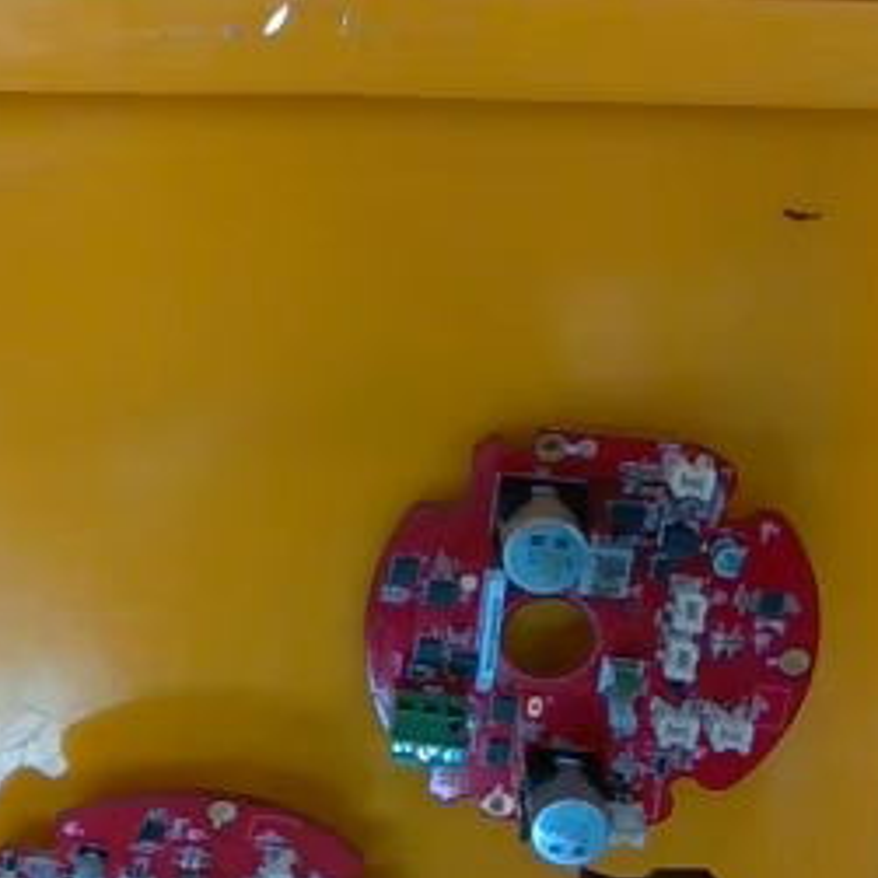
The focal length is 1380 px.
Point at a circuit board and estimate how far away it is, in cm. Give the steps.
Pixel: (624, 610)
Edges: (377, 580), (809, 682)
Size in the image = sqrt((809 - 377)^2 + (682 - 580)^2) = 444 px
Real size: about 9.1 cm
Depth = focal length * real size / size in the image = 1380 * 9.1 / 444 = 28.3 cm
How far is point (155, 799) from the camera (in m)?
0.279
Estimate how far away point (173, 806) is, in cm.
28.0
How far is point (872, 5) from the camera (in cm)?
18.7
